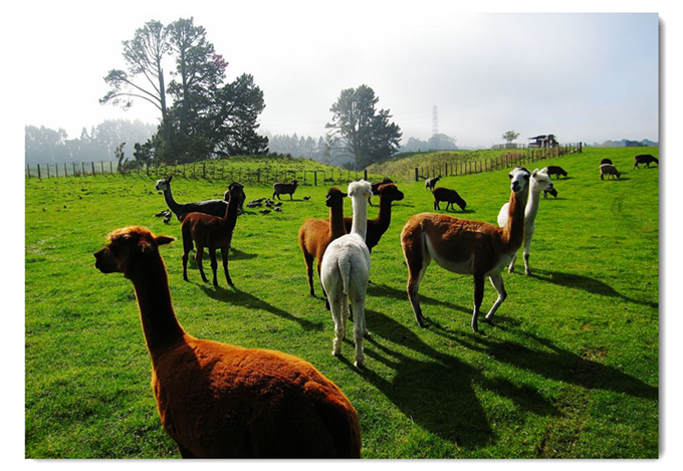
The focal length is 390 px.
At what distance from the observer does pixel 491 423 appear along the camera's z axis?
2.74m

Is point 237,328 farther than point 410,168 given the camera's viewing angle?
No

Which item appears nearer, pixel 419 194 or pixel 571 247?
pixel 571 247

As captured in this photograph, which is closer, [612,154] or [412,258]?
[412,258]

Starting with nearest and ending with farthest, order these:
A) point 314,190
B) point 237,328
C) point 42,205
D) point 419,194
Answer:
point 237,328
point 42,205
point 314,190
point 419,194

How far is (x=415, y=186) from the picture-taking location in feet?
38.8

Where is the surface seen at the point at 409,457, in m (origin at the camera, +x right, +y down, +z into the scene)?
(0.44, 1.45, 2.51)

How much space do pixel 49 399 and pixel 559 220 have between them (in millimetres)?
9142

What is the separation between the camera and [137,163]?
280 inches

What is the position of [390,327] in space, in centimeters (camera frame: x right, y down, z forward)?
(56, 107, 446)

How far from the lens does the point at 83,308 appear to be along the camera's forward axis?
4.51 m

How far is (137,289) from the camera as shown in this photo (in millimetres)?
2189

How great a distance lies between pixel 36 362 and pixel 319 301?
9.83 ft

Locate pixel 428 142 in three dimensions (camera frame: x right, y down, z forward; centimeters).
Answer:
(147, -158, 652)

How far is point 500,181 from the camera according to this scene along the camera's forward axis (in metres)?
12.8

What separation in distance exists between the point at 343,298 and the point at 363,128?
3.45 meters

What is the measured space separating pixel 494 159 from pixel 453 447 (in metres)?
16.4

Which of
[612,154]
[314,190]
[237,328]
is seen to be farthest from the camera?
[314,190]

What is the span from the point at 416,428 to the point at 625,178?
6.11m

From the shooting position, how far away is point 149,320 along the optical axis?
2.17 meters

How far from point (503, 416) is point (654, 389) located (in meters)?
1.41

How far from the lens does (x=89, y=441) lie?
8.54ft

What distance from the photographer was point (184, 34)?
416 cm
